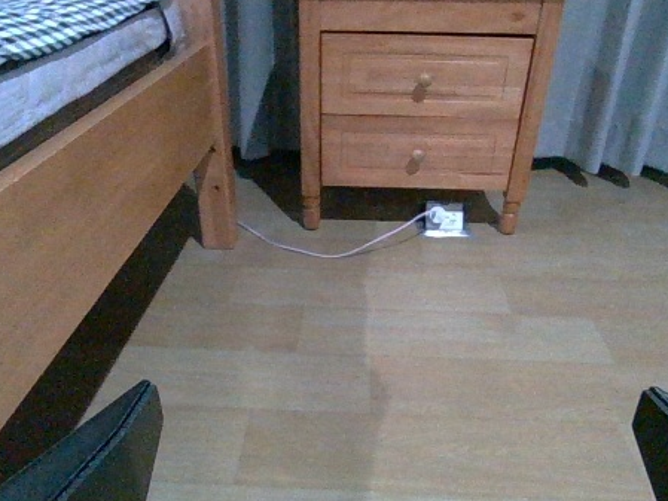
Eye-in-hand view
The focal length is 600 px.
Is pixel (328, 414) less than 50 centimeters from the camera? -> No.
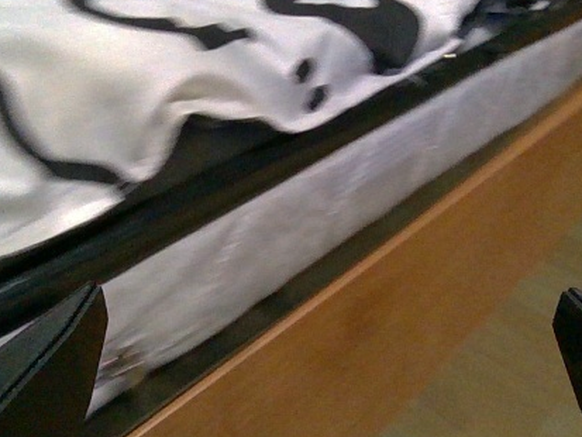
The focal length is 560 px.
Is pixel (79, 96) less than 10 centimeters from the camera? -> No.
